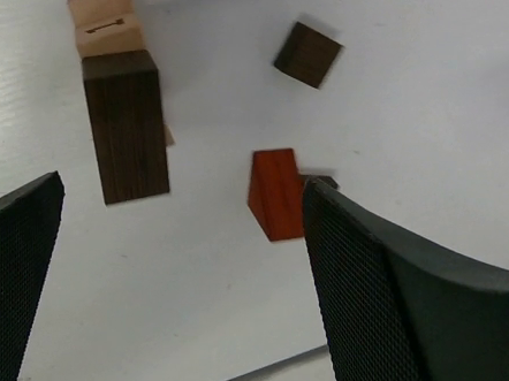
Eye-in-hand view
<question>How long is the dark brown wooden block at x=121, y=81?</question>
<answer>63 millimeters.</answer>
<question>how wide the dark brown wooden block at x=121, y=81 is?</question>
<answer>28 millimeters.</answer>
